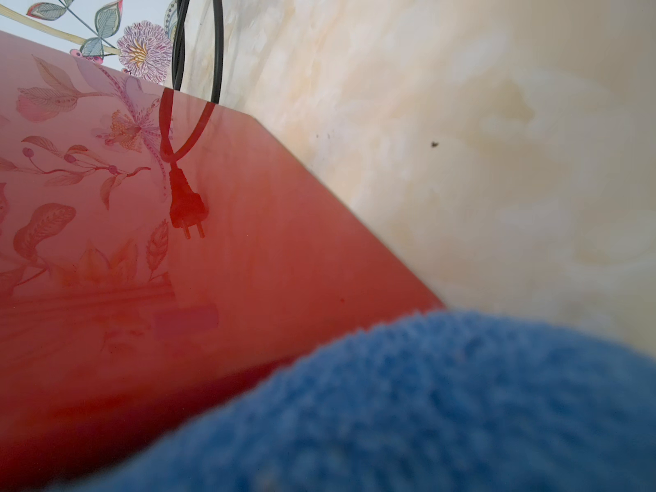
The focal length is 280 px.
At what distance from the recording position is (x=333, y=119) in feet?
0.43

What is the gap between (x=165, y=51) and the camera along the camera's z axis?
1.353 feet

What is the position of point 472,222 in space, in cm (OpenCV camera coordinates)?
(4.2, -0.7, 8.6)

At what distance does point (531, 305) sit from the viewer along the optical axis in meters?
0.07

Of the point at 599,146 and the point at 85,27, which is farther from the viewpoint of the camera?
the point at 85,27

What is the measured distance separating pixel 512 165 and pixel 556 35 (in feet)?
0.10

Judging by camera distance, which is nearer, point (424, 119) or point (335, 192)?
point (424, 119)

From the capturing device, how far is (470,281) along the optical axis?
0.09 meters

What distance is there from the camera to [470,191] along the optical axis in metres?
0.09

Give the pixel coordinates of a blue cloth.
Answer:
(447, 405)

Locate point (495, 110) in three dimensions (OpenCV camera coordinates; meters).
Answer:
(0.048, -0.037, 0.085)

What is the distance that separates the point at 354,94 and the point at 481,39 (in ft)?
0.16

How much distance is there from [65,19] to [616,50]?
0.57 m

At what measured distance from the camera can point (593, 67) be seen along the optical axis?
0.07 m

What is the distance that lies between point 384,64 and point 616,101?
0.243ft

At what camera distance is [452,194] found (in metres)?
0.09

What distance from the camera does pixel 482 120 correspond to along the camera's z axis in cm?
8.7
